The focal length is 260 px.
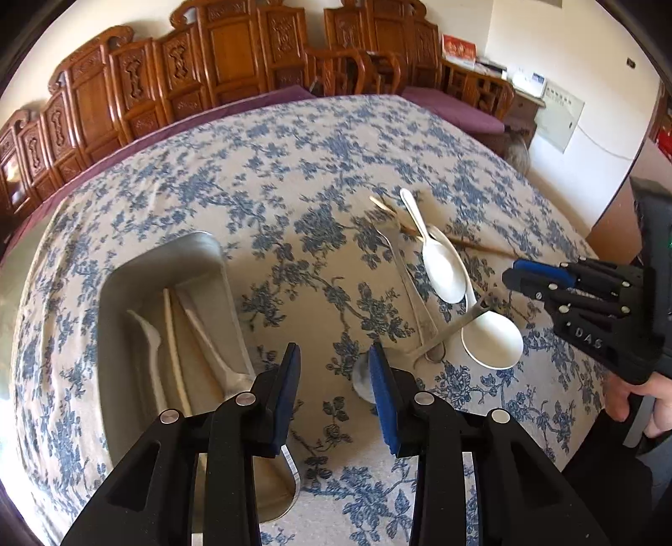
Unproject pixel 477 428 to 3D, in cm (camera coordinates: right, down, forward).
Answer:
(4.3, 4.4, 6.1)

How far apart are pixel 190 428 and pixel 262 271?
6.92 inches

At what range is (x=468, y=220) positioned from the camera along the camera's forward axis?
28.2 centimetres

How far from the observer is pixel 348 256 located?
24.4 centimetres

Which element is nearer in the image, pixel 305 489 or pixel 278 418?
pixel 278 418

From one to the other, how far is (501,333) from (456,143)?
0.405 m

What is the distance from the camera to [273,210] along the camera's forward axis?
279mm

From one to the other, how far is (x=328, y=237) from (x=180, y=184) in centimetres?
25.8

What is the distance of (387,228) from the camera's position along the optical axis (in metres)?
0.266

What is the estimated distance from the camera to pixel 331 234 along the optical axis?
259 mm

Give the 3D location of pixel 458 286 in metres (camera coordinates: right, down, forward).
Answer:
(0.106, 0.001, 0.205)

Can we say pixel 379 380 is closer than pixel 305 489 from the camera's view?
Yes

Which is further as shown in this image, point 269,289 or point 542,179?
point 542,179

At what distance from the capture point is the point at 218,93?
830 millimetres

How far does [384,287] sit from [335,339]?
0.214 ft

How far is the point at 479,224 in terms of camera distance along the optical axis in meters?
0.280

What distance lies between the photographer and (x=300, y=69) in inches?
34.94

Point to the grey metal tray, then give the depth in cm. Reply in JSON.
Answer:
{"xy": [168, 269], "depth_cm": 19.8}
